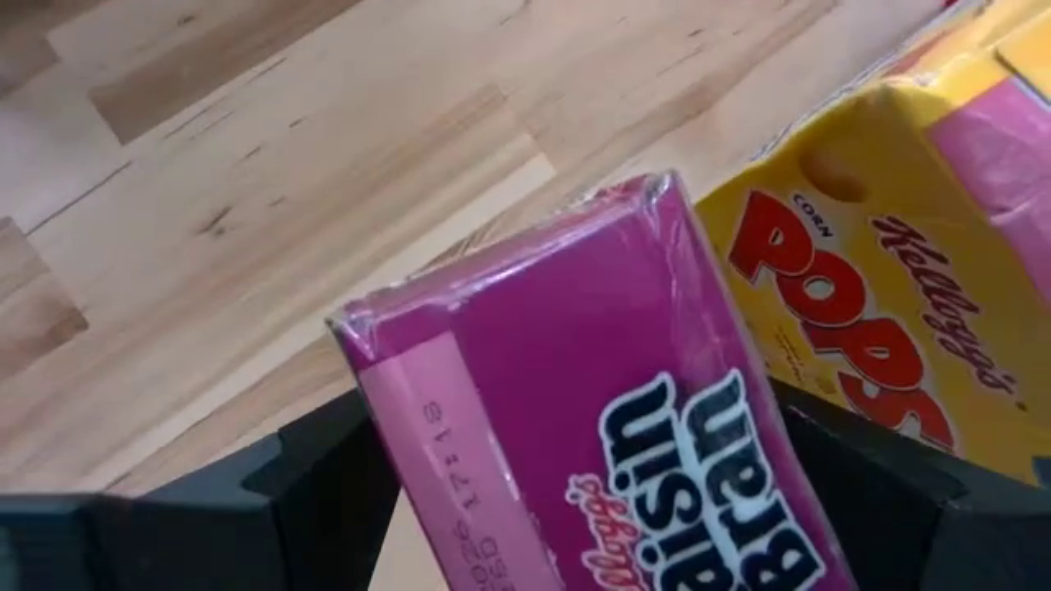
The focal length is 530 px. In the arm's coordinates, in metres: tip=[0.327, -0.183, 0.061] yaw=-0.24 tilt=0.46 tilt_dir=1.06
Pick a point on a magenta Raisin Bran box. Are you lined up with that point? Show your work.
Magenta Raisin Bran box: at (555, 366)
Where the gripper would land: (578, 392)
Gap right in the image ≈ -0.013 m
Gap up in the image ≈ 0.007 m
Image right, in the arm's axes = (cos(yaw), sin(yaw)) = (cos(-0.24), sin(-0.24)) = (0.971, -0.238)
Image up, in the arm's axes = (-sin(yaw), cos(yaw)) = (0.238, 0.971)
Move = gap right × image right + gap up × image up = -0.013 × (0.971, -0.238) + 0.007 × (0.238, 0.971) = (-0.011, 0.010) m
Goal = tip + move = (0.327, -0.183) + (-0.011, 0.010) = (0.316, -0.173) m
Length of the move = √((-0.011)² + 0.010²) = 0.015 m
Lined up (within 0.02 m)? 0.015 < 0.02, so yes
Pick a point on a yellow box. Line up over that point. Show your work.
Yellow box: at (877, 227)
Where the gripper would land: (578, 392)
Gap right in the image ≈ 0.043 m
Gap up in the image ≈ 0.029 m
Image right, in the arm's axes = (cos(yaw), sin(yaw)) = (cos(-0.24), sin(-0.24)) = (0.971, -0.238)
Image up, in the arm's axes = (-sin(yaw), cos(yaw)) = (0.238, 0.971)
Move = gap right × image right + gap up × image up = 0.043 × (0.971, -0.238) + 0.029 × (0.238, 0.971) = (0.049, 0.018) m
Goal = tip + move = (0.327, -0.183) + (0.049, 0.018) = (0.376, -0.165) m
Length of the move = √(0.049² + 0.018²) = 0.052 m
Lined up before moving (within 0.02 m)? 0.052 ≥ 0.02, so no
